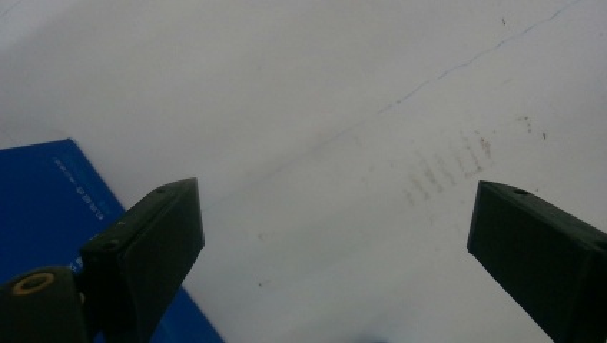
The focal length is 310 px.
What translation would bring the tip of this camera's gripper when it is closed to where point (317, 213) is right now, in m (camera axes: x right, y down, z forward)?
(0.001, 0.028, 0.138)

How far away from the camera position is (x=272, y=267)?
26.0 centimetres

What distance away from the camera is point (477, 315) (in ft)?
0.913

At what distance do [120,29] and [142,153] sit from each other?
8.9 cm

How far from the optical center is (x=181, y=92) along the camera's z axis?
22.6cm

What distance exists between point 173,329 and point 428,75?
10.62 inches

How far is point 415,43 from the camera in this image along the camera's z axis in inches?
8.80

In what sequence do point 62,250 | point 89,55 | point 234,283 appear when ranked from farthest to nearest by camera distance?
point 234,283
point 89,55
point 62,250

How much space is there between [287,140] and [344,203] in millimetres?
68

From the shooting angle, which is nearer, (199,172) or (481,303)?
(199,172)

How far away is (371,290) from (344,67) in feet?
0.613

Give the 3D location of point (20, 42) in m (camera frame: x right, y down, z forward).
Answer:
(-0.197, -0.091, 0.216)

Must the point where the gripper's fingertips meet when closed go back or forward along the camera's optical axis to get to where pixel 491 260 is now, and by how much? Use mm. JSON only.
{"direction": "back", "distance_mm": 24}

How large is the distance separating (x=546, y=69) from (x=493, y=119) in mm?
52

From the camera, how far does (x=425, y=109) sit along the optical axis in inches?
9.24

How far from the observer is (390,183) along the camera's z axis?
0.810 ft

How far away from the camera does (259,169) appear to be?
241 millimetres

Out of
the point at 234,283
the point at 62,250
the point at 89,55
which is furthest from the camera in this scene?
the point at 234,283

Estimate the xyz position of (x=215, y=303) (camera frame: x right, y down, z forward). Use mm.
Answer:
(-74, 114, 265)

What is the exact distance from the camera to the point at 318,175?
9.57 inches

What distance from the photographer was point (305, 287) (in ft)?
0.870

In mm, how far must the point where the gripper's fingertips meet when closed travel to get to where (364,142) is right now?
135

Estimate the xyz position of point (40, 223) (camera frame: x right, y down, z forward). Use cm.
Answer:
(-15.1, 3.0, 17.7)

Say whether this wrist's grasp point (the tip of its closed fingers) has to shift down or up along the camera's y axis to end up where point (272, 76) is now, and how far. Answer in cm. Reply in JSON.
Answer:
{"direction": "up", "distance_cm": 7.6}

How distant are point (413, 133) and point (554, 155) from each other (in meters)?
0.119

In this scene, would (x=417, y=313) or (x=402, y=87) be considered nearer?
(x=402, y=87)
